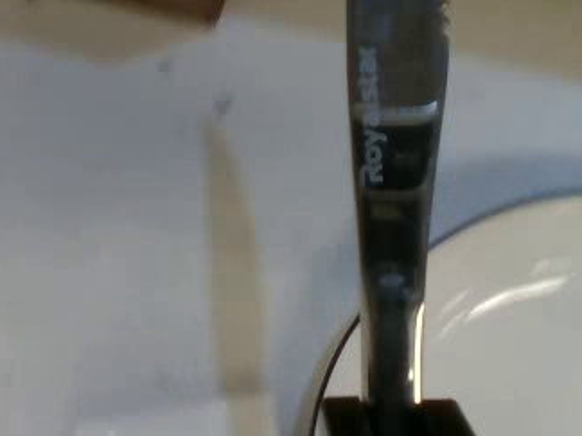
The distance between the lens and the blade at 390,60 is 16cm.
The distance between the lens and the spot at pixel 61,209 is 41cm.
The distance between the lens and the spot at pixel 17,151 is 42cm.
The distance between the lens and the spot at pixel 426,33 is 16cm.
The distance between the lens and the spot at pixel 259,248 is 40cm.
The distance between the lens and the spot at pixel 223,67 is 42cm.
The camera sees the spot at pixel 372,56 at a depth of 16cm.
